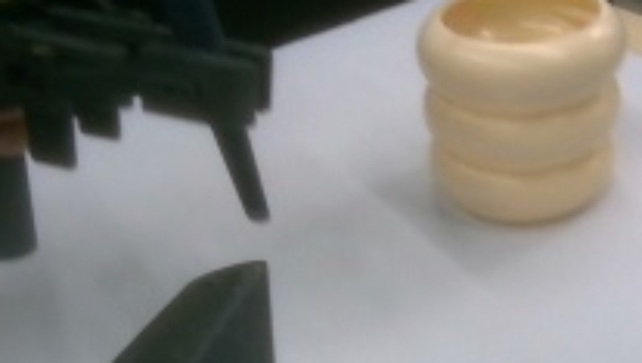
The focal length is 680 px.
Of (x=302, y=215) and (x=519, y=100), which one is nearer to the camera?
(x=519, y=100)

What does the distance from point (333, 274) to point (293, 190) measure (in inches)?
3.28

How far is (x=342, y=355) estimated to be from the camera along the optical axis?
298mm

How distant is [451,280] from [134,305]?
6.29 inches

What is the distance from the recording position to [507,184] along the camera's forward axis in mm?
333

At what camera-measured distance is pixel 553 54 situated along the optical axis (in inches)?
11.53

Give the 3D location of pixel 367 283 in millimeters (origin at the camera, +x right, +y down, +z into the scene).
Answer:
(24, 51, 333)

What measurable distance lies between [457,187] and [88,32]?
18.8 cm

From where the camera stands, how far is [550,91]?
0.976ft

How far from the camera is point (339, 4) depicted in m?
0.82

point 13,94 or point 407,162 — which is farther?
point 407,162

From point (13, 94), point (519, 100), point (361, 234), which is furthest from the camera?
point (361, 234)

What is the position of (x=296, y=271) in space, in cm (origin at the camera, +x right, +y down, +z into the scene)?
(-1.2, 4.7, 35.1)

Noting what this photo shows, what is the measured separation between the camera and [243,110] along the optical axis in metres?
0.24

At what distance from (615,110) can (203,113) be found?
0.20 metres

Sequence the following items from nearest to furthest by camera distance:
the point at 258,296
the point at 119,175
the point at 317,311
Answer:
1. the point at 258,296
2. the point at 317,311
3. the point at 119,175

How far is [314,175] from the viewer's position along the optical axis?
0.42 m

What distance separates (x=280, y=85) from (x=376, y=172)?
147 mm

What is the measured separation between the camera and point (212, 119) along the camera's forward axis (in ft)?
0.81

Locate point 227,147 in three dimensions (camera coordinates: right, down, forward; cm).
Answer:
(-3.3, -1.2, 25.8)

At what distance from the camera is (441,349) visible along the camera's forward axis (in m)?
0.29

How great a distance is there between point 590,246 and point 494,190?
56 millimetres

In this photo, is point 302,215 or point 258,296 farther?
point 302,215
